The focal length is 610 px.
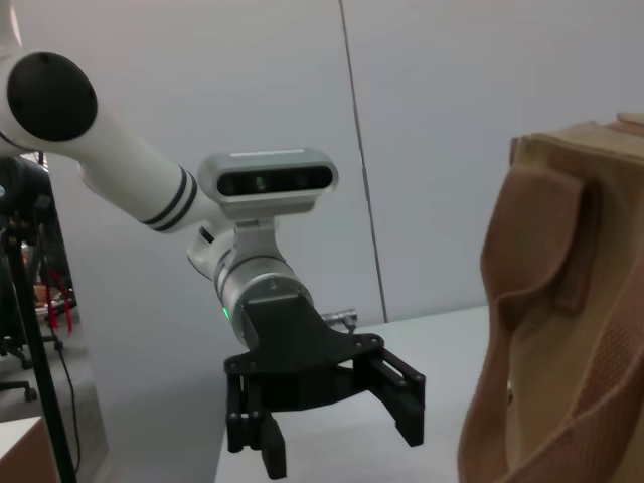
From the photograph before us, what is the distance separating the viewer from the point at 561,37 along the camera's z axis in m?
0.800

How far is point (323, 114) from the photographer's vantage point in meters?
0.792

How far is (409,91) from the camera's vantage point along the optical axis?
797 millimetres

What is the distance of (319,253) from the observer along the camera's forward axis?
32.19 inches

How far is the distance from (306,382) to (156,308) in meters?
0.525

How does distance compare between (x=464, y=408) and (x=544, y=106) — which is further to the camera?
(x=544, y=106)

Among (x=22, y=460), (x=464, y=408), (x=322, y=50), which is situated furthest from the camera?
(x=22, y=460)

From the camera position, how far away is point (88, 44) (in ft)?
2.480

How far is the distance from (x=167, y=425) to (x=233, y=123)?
1.365 feet

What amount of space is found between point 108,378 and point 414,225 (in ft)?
1.503

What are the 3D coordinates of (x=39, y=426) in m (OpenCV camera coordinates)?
(-0.540, 0.343, 1.150)

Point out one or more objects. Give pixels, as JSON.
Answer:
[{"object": "bag", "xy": [564, 302]}]

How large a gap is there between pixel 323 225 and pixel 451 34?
11.68 inches

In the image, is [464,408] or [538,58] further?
[538,58]

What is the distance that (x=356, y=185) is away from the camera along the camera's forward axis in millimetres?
809

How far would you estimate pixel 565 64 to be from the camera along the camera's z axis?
805 mm

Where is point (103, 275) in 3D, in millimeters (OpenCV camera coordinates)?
(-294, 42, 798)

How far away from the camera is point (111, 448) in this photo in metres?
0.834
